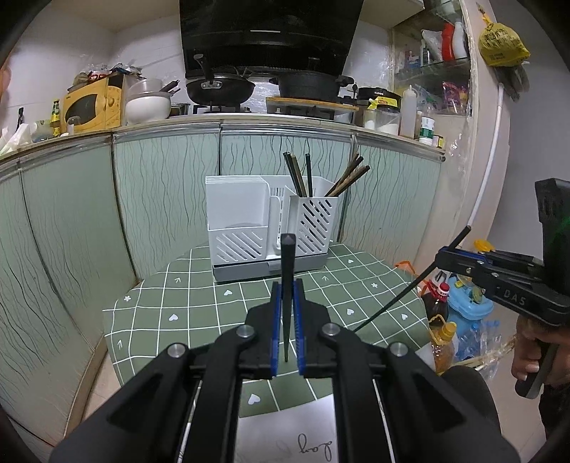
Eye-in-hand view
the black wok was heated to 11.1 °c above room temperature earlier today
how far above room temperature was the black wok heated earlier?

it was heated to 11.1 °c above room temperature.

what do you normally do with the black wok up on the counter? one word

cooking

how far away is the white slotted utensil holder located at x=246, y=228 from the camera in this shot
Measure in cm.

36.8 cm.

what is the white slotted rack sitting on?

the green checked surface

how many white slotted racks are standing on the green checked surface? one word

one

